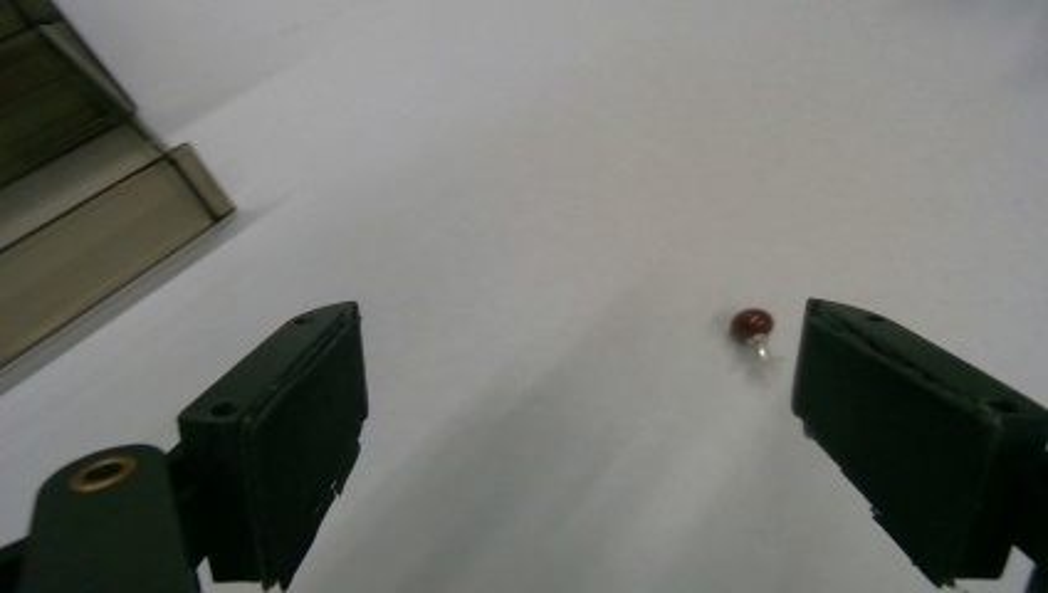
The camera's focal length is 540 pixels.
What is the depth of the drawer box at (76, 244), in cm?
14.4
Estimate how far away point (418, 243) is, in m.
0.168
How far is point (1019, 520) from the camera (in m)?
0.062
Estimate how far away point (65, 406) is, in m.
0.141
